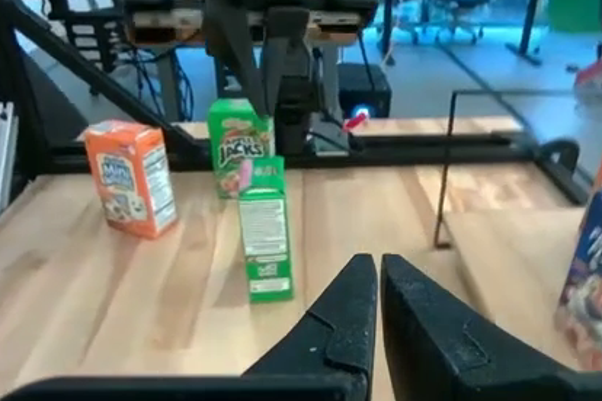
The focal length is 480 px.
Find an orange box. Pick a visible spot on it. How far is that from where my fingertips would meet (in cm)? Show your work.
Where the fingertips would meet: pixel (390, 280), depth ≈ 10.9 cm
Orange box: pixel (127, 151), depth ≈ 49.4 cm
Ahead = object depth − fingertip depth = 49.4 − 10.9 = 38.5 cm
Right of the fingertips ≈ -23.7 cm
Down from the fingertips ≈ -6.8 cm
Straight-line distance = √(ahead² + right² + down²) = √(38.5² + (-23.7)² + (-6.8)²) = 45.7 cm
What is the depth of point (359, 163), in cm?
70.6
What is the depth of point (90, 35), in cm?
178.0
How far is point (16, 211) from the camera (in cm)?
59.2
